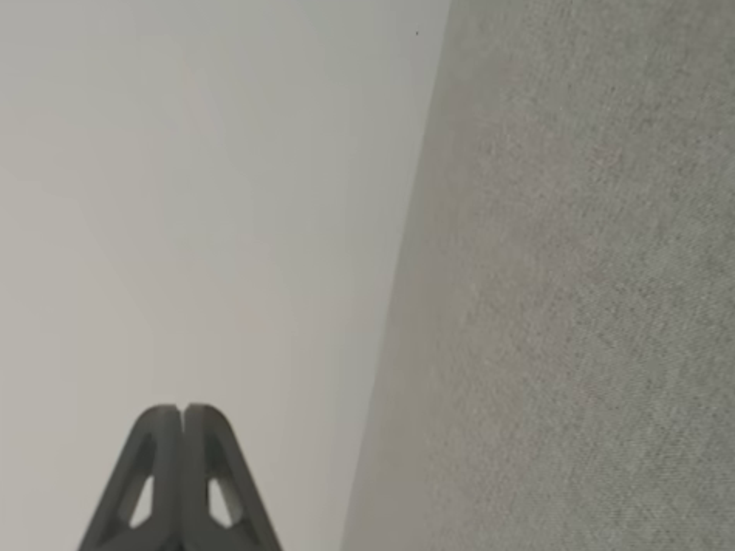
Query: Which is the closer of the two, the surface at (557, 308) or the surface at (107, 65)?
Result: The surface at (557, 308)
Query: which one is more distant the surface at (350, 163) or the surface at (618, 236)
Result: The surface at (350, 163)
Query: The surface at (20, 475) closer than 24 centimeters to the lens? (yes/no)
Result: No
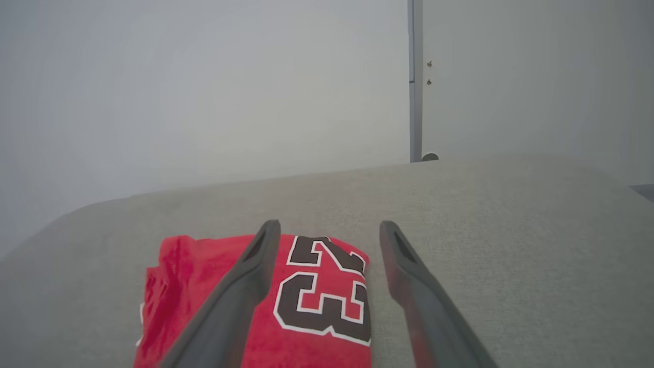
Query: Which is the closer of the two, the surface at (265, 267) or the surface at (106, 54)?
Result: The surface at (265, 267)
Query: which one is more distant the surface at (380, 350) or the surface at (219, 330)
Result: The surface at (380, 350)
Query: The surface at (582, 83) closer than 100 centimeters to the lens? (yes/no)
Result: Yes
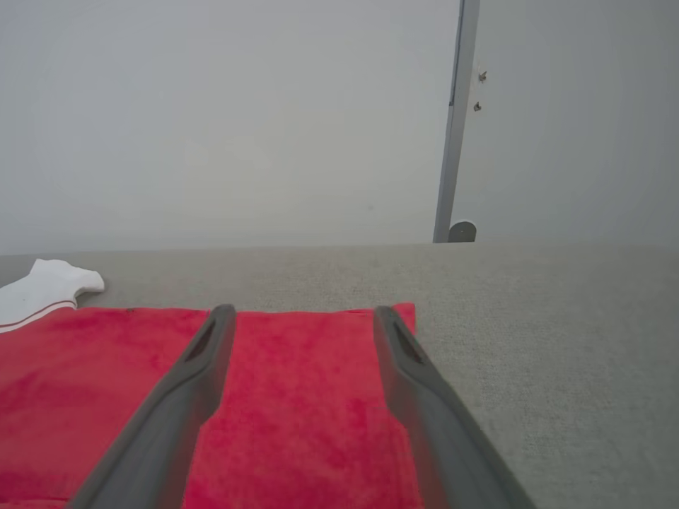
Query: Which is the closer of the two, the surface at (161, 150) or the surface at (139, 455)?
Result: The surface at (139, 455)
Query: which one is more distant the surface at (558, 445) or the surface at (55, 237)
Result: The surface at (55, 237)
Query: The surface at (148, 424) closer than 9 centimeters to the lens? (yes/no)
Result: Yes
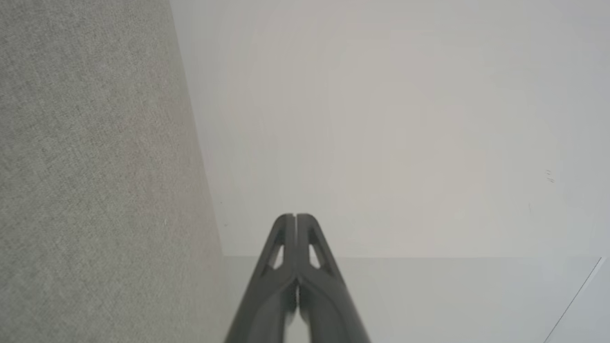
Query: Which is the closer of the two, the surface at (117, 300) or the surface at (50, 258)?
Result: The surface at (50, 258)
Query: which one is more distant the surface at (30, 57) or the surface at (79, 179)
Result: The surface at (79, 179)
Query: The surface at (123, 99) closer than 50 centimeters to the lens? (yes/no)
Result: Yes
